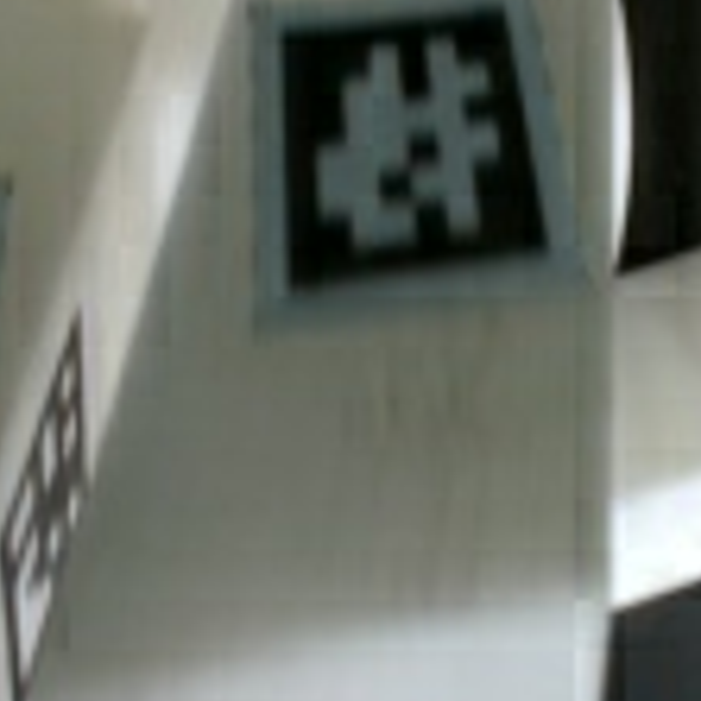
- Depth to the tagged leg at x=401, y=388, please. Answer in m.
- about 0.071 m
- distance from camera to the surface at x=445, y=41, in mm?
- about 91 mm
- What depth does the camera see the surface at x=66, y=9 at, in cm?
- about 12.7 cm
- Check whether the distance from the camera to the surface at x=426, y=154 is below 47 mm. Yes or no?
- no
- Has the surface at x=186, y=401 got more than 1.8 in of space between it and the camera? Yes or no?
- yes
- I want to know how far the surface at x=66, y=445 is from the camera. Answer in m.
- about 0.120 m
